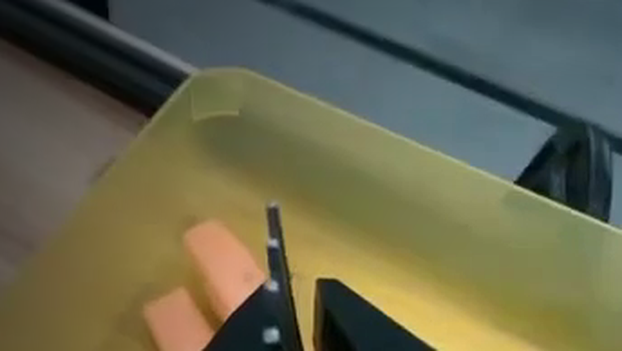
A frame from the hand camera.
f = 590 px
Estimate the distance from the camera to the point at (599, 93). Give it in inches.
Around 68.3 in.
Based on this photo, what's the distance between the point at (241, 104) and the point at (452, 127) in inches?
I'd say 55.5 in.
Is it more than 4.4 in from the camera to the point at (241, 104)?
Yep.
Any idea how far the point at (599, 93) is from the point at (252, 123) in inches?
Somewhere around 68.5 in.
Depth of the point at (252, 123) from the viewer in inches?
It's 8.4 in away.
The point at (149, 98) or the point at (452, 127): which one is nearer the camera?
Looks like the point at (149, 98).
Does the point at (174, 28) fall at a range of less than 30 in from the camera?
Nope.
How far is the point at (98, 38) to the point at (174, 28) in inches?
Approximately 56.6 in.
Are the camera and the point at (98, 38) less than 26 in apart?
Yep.
